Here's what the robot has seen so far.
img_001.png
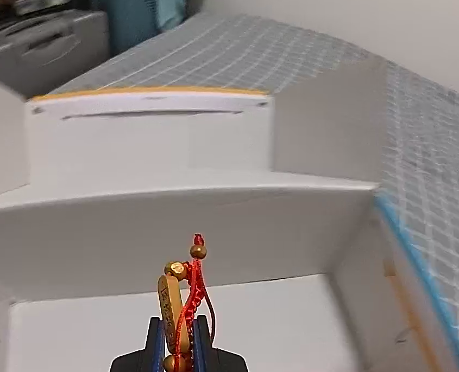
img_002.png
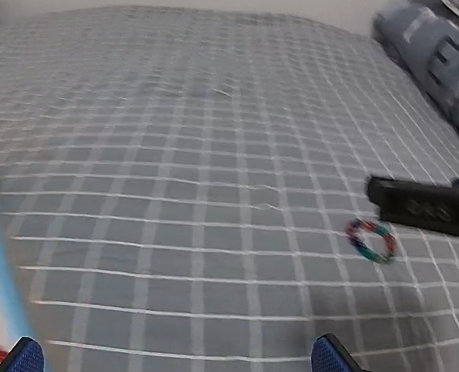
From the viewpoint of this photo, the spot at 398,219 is 15.1 cm away.
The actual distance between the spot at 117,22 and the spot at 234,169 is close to 76.7 cm.
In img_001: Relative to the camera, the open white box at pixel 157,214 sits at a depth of 22.9 cm.
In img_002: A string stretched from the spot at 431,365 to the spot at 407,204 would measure 22.1 cm.
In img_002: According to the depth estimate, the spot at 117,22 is 91.7 cm from the camera.
